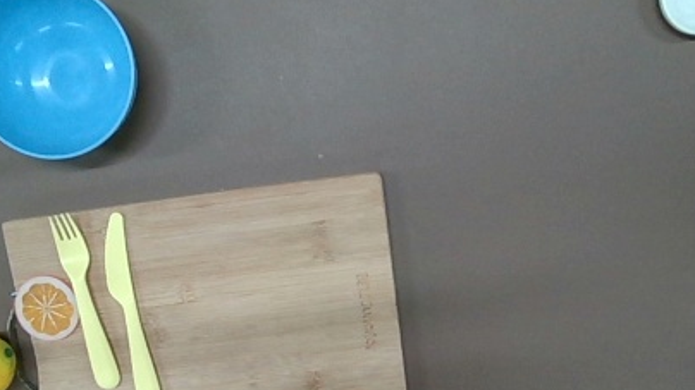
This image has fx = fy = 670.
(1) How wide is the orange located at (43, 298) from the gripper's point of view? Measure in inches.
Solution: 2.1 in
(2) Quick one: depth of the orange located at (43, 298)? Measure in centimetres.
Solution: 57.8 cm
